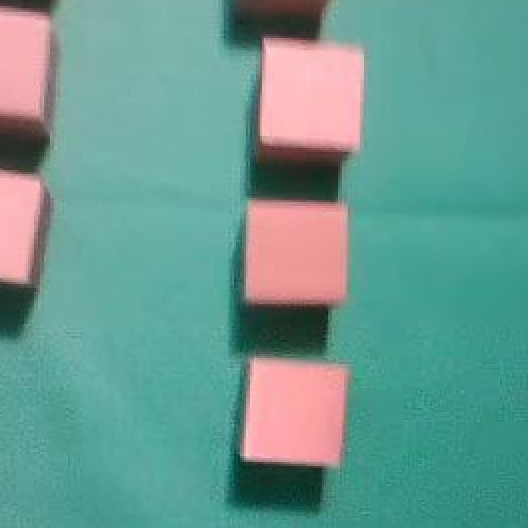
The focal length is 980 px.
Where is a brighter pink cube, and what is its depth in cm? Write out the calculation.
Position in the image: (295, 241)
Edge pixels: (296, 203), (296, 305)
Size in the image = 305 − 203 = 102 px
True size ≈ 2.9 cm
Depth = focal length × true size ÷ size in the image = 980 × 2.9 ÷ 102 = 27.9 cm
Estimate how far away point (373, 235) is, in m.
0.307
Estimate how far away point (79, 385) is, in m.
0.294
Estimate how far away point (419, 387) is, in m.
0.310
